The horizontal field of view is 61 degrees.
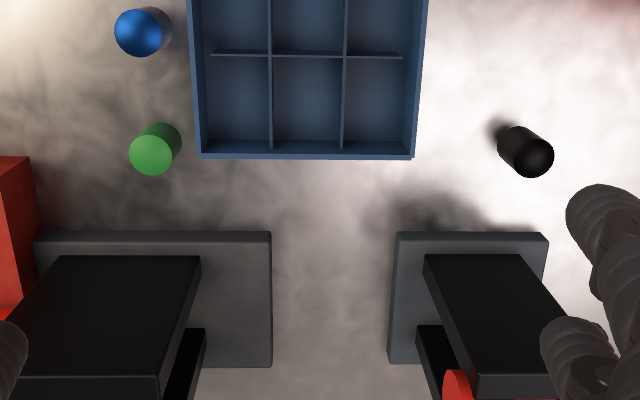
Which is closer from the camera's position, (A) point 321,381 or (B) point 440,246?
(B) point 440,246

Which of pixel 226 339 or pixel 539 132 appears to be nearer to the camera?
pixel 539 132

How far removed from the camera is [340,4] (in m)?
0.557

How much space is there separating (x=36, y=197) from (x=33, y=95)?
4.69 inches

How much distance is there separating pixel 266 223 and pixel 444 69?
0.882ft

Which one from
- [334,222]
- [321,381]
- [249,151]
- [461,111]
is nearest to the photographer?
[249,151]

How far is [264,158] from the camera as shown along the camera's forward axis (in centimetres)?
56.3

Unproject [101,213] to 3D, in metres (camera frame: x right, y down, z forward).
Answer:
(-0.257, 0.016, 0.639)

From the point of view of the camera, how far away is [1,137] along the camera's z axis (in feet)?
1.971

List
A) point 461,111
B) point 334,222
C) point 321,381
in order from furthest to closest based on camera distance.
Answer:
1. point 321,381
2. point 334,222
3. point 461,111

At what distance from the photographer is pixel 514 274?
597 millimetres

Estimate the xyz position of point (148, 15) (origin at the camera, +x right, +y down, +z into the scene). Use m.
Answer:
(-0.159, -0.171, 0.505)

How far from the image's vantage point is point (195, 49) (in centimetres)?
52.4

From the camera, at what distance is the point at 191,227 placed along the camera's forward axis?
2.134 ft

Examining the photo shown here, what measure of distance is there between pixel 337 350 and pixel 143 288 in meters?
0.288

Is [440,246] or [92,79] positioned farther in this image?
[440,246]

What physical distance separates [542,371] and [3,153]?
1.947 feet

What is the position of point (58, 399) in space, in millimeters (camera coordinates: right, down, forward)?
(-213, 162, 442)

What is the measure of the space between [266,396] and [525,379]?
407mm

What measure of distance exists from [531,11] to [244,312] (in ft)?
1.527

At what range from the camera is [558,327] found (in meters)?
0.139

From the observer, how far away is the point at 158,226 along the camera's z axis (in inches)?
25.53

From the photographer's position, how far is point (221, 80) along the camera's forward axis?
58.2 cm
